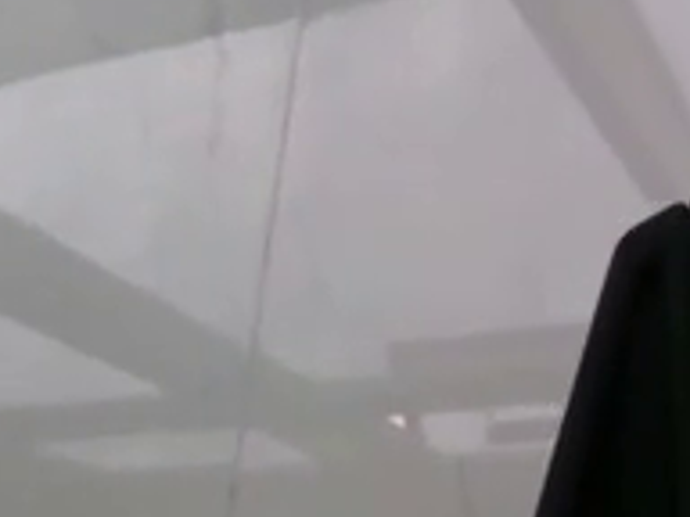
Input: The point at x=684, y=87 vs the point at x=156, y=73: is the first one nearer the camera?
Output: Yes.
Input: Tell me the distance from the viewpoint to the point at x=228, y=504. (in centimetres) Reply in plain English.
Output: The camera's distance to the point at x=228, y=504 comes out to 104.0 centimetres.
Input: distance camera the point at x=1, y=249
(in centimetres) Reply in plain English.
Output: The distance from the camera to the point at x=1, y=249 is 124.5 centimetres.
